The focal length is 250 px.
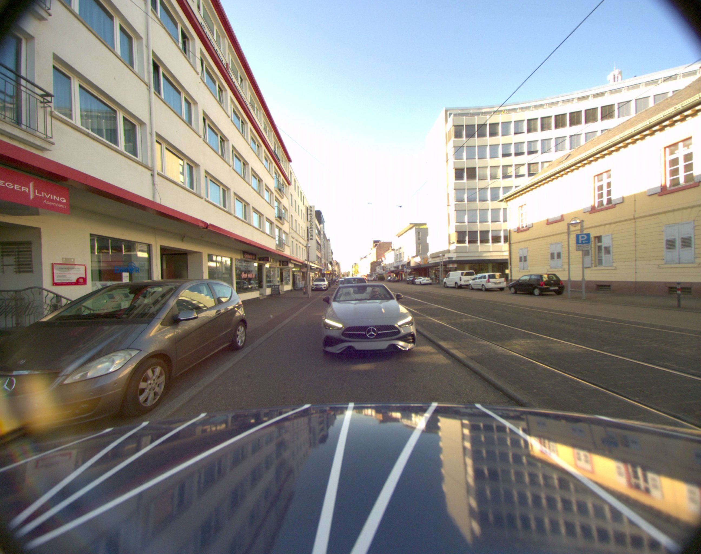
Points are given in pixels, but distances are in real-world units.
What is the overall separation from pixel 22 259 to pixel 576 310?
1759 cm

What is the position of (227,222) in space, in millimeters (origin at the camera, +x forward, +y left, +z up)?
(13627, 6901, 3182)

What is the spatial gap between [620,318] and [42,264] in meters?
16.3

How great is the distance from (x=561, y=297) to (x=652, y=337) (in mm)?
11686

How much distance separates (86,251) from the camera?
20.2ft

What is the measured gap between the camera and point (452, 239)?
3913 cm

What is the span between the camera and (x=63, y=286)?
5.65 m

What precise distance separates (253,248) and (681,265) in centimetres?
2173

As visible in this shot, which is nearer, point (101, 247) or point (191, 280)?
point (101, 247)

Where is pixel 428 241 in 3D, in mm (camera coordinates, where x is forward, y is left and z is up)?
(49341, -15380, 7678)

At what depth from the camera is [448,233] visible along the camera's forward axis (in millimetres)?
39100

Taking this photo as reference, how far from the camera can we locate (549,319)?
27.1 feet

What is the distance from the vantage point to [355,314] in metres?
5.01

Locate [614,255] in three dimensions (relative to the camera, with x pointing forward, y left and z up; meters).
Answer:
(15.13, -16.16, 1.51)

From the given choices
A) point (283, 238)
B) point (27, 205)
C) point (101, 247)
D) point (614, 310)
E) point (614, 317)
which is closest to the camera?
point (27, 205)

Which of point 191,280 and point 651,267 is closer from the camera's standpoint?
point 191,280

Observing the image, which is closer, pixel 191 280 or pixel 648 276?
pixel 191 280

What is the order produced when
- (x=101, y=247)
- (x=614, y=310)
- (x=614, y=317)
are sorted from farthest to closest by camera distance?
1. (x=614, y=310)
2. (x=614, y=317)
3. (x=101, y=247)

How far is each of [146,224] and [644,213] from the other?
23.1 meters

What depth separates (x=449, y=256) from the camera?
118 feet

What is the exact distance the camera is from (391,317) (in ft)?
15.8

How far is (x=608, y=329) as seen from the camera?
6712mm

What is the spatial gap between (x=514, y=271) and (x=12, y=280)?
29.9 meters
